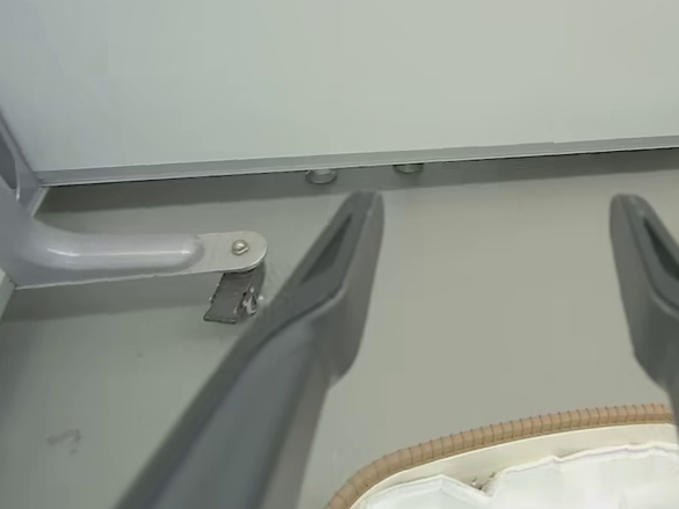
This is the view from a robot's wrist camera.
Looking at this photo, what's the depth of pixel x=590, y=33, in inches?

Around 20.7 inches.

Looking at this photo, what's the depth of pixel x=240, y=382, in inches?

Around 2.9 inches.

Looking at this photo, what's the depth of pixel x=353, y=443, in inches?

Around 20.5 inches.

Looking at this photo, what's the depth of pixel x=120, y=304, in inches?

Around 25.0 inches.

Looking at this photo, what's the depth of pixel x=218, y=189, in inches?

Around 28.8 inches.

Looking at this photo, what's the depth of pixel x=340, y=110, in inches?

Around 23.4 inches.

